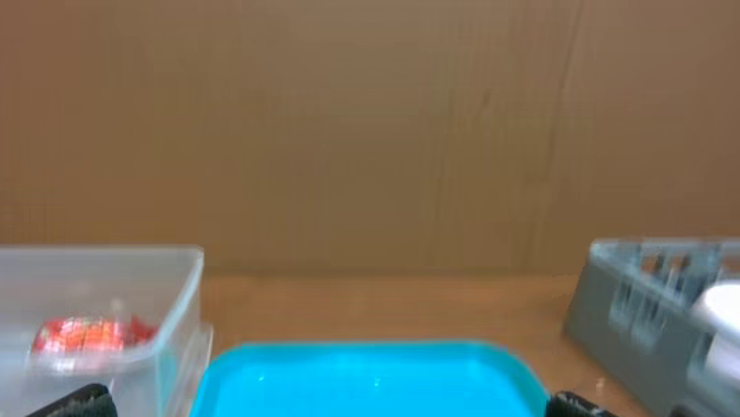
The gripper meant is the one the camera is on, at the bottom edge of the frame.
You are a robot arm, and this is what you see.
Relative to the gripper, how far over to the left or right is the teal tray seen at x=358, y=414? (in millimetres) Right: 23mm.
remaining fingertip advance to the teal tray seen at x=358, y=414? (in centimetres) ~20.9cm.
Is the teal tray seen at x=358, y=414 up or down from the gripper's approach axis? Down.
